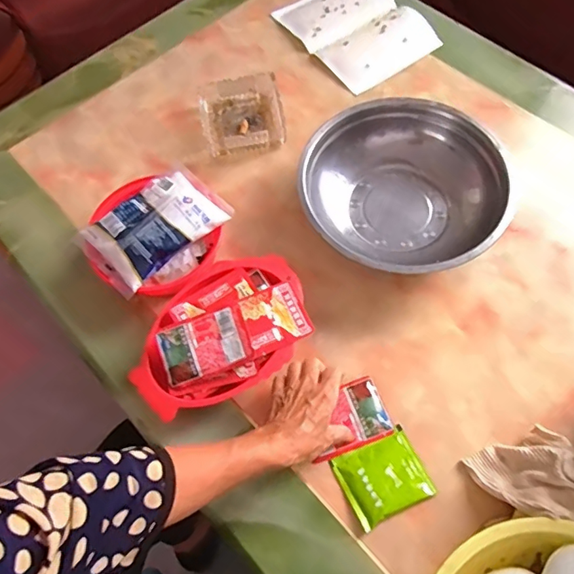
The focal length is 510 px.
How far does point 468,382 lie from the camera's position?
1.901 feet

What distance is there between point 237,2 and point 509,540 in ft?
3.035

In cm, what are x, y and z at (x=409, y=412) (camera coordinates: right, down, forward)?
(13.8, 14.0, 56.9)

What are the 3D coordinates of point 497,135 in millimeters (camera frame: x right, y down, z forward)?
(305, -220, 737)

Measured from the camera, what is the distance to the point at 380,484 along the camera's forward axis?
0.533m

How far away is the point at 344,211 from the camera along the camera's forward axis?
2.242 ft

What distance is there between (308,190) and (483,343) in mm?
285

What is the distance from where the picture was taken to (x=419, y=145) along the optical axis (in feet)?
2.118

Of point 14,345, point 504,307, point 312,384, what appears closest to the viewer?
point 312,384

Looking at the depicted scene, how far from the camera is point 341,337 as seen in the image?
0.627m

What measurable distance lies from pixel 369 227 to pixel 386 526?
0.362 meters

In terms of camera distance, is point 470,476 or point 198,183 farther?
point 198,183

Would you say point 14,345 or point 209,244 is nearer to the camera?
point 209,244

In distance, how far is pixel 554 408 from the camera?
1.849 feet

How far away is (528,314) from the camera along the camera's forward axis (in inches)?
24.39

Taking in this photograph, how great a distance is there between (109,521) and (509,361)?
458 mm

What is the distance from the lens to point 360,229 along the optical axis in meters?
0.677

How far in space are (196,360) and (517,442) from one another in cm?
35.5

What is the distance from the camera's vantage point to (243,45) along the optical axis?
859 millimetres

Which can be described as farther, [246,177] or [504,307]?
[246,177]

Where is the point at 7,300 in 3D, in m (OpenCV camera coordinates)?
(-0.707, 0.034, 1.284)

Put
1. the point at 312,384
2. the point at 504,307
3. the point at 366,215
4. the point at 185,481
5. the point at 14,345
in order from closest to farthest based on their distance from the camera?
1. the point at 185,481
2. the point at 312,384
3. the point at 504,307
4. the point at 366,215
5. the point at 14,345

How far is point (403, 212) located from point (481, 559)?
1.377ft
